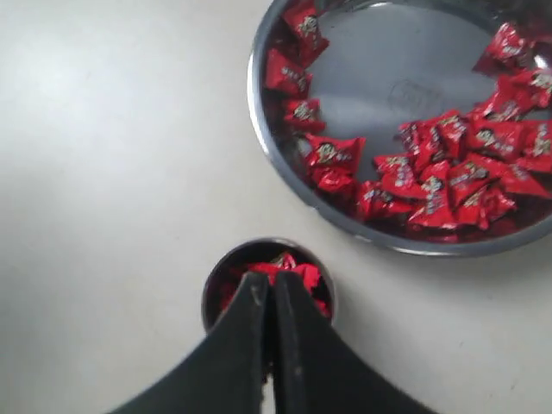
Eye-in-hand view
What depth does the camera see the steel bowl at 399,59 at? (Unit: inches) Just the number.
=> 12.4
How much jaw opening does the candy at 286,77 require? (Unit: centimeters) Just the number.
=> 2.3
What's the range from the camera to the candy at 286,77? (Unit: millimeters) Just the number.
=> 291
